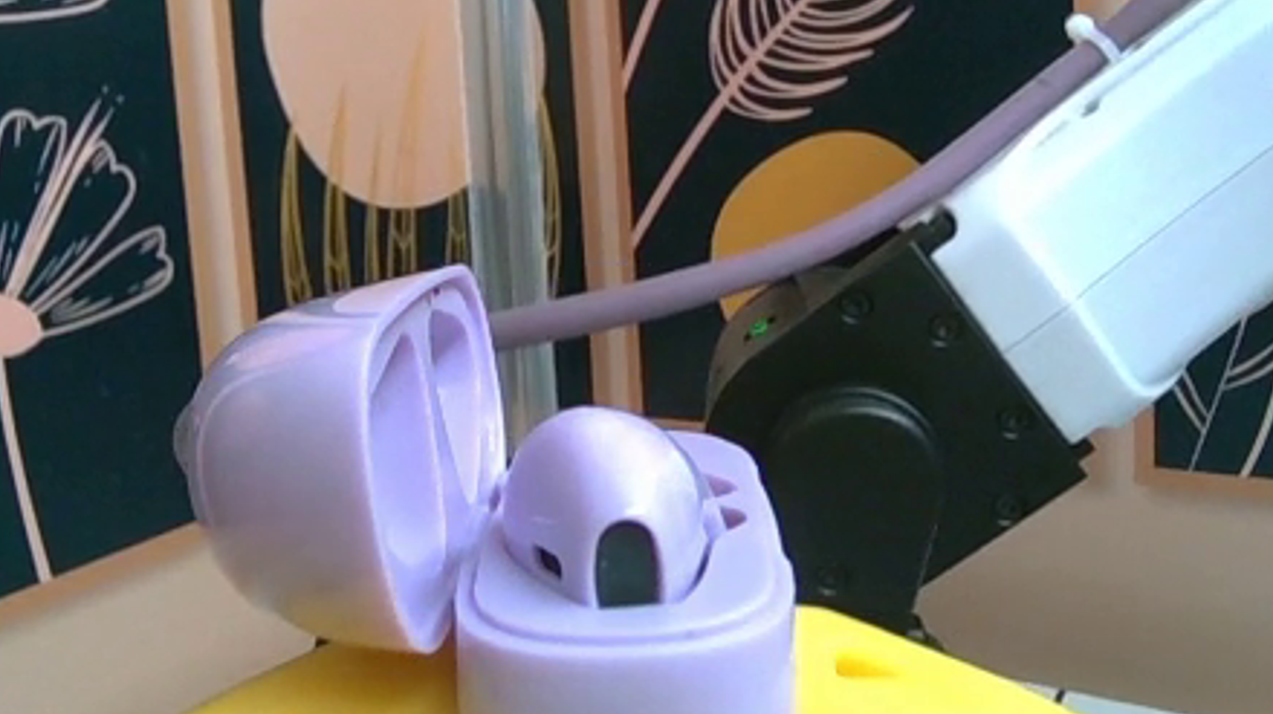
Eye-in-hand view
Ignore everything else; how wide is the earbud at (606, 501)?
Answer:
0.013 metres
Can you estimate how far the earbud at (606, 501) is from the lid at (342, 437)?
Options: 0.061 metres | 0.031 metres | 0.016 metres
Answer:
0.016 metres
